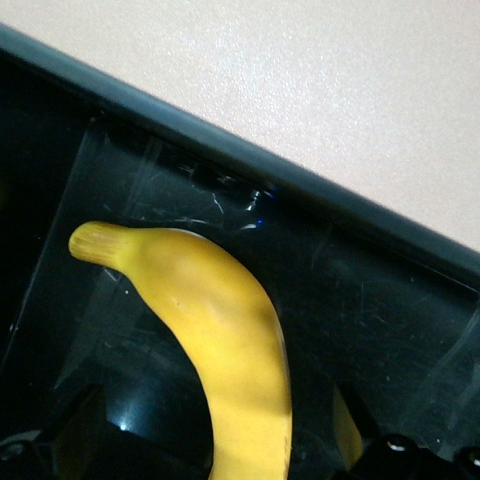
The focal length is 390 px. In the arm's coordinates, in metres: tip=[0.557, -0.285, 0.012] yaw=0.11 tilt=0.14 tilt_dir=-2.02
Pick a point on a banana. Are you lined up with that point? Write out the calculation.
Banana: pixel (213, 304)
Spot straight below the gripper: (221, 390)
Error right in the picture ≈ 0.000 m
Error up in the picture ≈ 0.044 m
Picture right, in the arm's axes = (cos(yaw), sin(yaw)) = (cos(0.11), sin(0.11)) = (0.994, 0.110)
Picture up, in the arm's axes = (-sin(yaw), cos(yaw)) = (-0.110, 0.994)
Move = error right × picture right + error up × picture up = 0.000 × (0.994, 0.110) + 0.044 × (-0.110, 0.994) = (-0.005, 0.044) m
Goal = tip + move = (0.557, -0.285) + (-0.005, 0.044) = (0.552, -0.241) m
Length of the move = √((-0.005)² + 0.044²) = 0.044 m
Lined up (within 0.02 m)? 0.044 ≥ 0.02, so no
